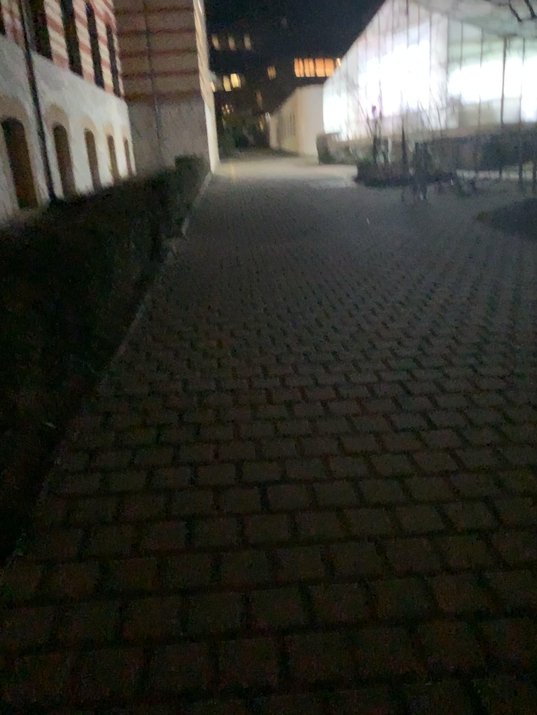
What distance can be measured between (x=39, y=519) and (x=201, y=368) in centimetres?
168

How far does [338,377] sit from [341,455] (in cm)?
94

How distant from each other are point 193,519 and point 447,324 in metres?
2.86

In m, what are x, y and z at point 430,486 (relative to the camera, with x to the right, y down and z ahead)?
(0.69, 0.58, 2.50)

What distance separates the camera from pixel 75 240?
407 centimetres

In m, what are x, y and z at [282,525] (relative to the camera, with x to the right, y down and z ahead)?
(0.06, 0.68, 2.29)

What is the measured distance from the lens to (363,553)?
2121 millimetres

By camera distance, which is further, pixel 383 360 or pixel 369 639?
pixel 383 360

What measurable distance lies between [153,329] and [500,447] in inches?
112

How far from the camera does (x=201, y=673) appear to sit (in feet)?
5.46

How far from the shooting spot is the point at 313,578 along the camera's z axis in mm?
2010

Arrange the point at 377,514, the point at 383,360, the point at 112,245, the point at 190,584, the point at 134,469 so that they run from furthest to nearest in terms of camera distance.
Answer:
the point at 112,245 > the point at 383,360 > the point at 134,469 > the point at 377,514 > the point at 190,584

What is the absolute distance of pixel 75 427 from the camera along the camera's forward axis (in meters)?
3.10

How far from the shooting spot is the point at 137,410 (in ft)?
10.8

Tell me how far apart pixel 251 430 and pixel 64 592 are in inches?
49.8

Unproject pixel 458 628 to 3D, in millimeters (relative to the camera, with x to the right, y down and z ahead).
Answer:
(580, 846, 1792)

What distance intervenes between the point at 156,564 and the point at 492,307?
369cm

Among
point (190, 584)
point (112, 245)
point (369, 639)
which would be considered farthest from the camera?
point (112, 245)

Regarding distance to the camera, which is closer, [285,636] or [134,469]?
[285,636]

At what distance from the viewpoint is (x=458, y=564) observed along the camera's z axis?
2055 mm

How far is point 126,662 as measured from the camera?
1707 millimetres

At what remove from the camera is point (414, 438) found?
2875 mm
